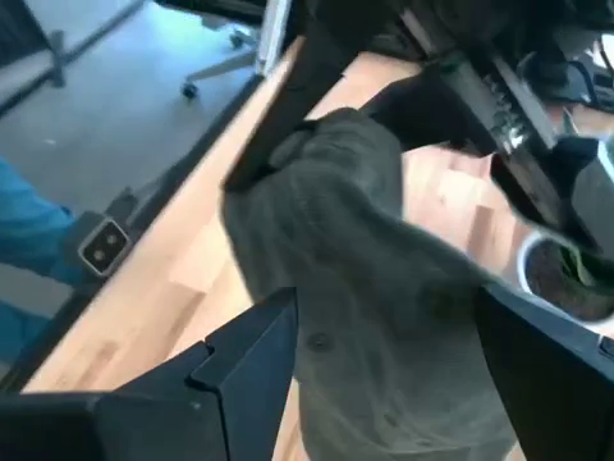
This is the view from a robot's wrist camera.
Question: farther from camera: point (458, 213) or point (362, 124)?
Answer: point (458, 213)

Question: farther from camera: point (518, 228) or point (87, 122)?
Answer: point (87, 122)

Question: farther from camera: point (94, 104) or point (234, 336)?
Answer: point (94, 104)

